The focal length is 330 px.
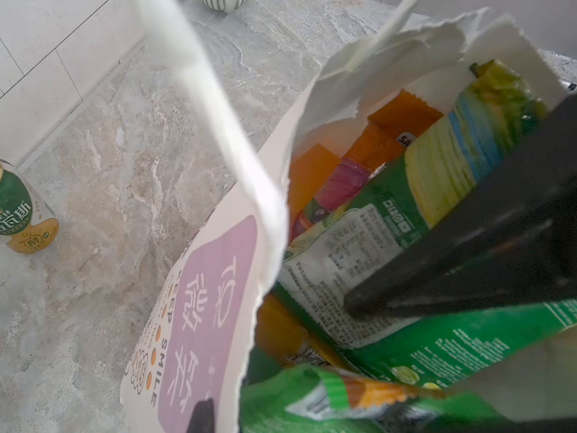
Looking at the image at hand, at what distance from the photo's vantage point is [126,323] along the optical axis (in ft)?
1.10

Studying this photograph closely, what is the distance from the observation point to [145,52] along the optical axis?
52.8 centimetres

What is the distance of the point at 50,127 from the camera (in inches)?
17.27

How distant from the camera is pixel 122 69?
0.50 metres

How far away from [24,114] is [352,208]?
0.50 meters

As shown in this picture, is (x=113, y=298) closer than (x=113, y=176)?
Yes

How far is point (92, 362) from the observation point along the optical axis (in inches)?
12.25

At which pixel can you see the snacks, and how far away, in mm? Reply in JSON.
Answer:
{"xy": [389, 222], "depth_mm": 139}

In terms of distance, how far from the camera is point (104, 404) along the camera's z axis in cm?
29.6

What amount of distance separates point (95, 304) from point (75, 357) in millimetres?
57

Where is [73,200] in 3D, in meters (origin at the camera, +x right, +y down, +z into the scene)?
(-0.290, -0.020, 0.389)

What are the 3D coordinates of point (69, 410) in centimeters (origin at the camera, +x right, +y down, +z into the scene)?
(-22.3, 18.9, 28.8)

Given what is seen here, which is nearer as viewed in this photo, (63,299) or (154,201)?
(63,299)

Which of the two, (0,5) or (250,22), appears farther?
(250,22)

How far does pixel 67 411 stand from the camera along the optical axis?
287mm

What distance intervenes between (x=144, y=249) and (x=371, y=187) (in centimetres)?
31.8

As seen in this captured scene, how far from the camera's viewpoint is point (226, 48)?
0.55m

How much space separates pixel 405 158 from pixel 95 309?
1.154ft
